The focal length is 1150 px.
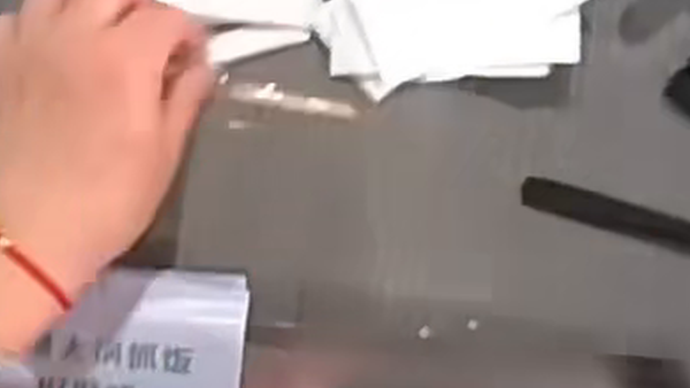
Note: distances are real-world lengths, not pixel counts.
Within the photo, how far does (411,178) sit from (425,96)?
3.4 cm

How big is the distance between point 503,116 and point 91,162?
178mm

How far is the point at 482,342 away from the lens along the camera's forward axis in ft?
1.589

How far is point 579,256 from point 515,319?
36 mm

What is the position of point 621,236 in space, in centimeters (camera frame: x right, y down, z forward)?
(10.9, 1.6, 48.2)

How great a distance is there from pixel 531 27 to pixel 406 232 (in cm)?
9.9

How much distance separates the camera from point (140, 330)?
0.451 meters

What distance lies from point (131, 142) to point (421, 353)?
158mm

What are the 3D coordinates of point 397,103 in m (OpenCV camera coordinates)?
(0.021, -0.038, 0.484)

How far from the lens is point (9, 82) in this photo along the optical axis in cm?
42.8

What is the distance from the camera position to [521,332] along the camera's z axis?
48.4 cm

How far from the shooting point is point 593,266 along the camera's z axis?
0.482 m

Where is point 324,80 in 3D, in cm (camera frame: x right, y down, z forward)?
(-0.9, -4.8, 48.6)

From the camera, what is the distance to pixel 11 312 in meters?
0.389

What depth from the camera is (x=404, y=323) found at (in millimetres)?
486

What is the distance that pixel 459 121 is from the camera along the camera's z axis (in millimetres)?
484

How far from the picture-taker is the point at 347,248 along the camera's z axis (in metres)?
0.487
